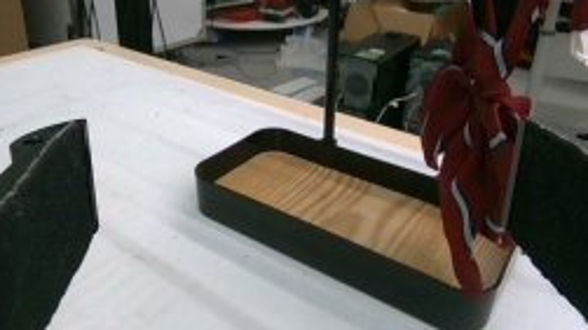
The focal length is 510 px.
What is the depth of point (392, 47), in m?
1.716
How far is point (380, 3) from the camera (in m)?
2.647
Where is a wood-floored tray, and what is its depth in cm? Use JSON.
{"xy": [336, 202], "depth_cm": 35.0}
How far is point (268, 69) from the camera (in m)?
2.628
